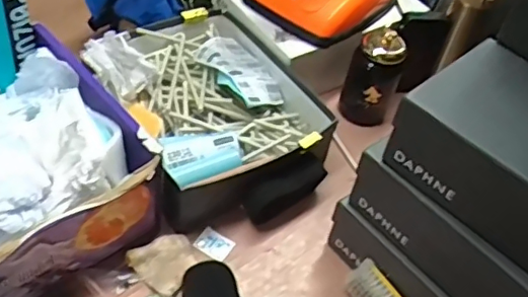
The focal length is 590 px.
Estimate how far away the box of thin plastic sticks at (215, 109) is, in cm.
87.0
